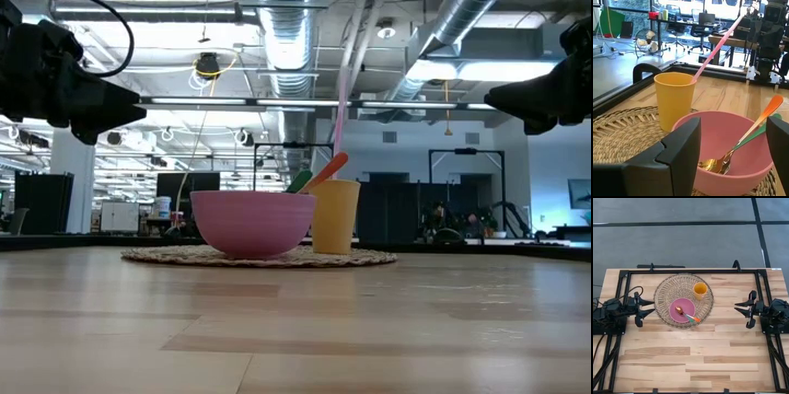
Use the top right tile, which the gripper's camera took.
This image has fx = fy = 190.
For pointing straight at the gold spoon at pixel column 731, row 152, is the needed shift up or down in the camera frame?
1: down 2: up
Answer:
1
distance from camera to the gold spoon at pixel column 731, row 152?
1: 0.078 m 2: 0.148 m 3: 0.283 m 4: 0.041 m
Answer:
3
